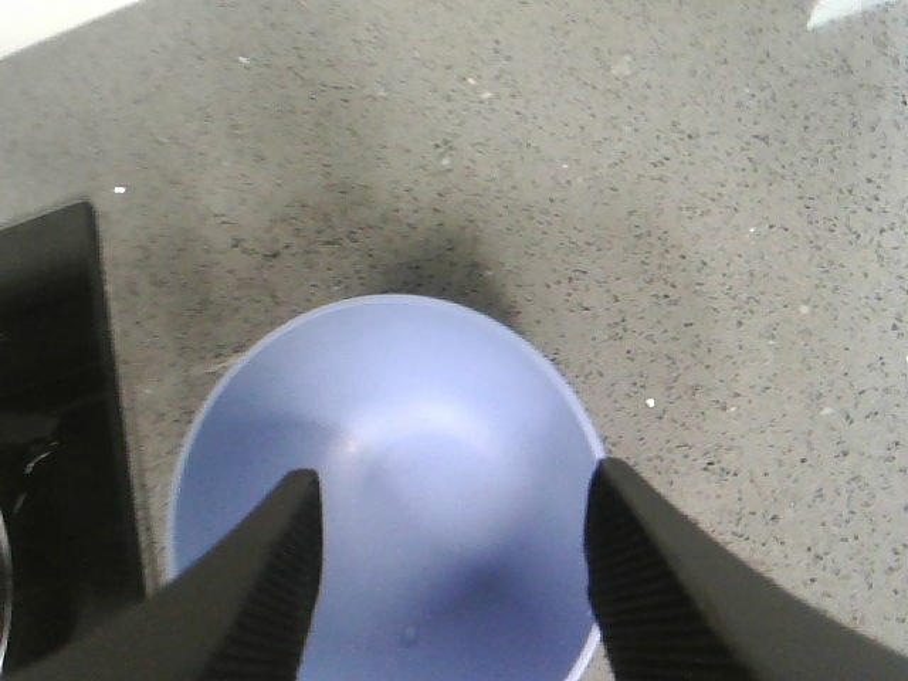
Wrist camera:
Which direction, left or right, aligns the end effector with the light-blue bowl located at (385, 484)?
Left, I think.
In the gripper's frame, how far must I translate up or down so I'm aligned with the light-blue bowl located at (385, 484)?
Go 9.5 cm down.
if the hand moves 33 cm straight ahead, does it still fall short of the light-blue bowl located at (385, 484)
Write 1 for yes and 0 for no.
0
